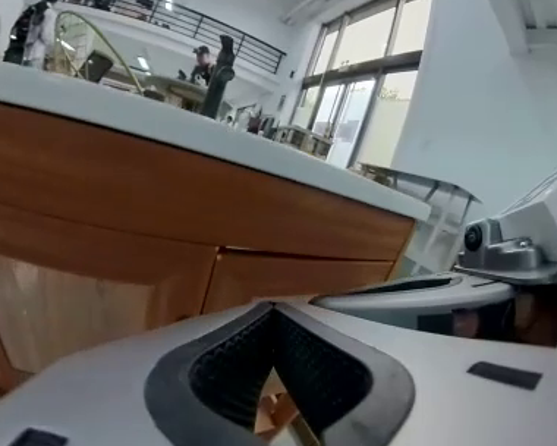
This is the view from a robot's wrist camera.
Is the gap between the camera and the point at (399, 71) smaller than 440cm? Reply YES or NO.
YES.
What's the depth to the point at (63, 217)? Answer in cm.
12.3cm.
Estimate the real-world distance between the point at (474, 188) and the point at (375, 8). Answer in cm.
435.6cm.
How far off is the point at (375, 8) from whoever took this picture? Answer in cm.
316.8cm.
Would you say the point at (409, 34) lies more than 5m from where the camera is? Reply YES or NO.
NO.
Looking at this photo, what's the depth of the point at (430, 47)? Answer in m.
2.063m.
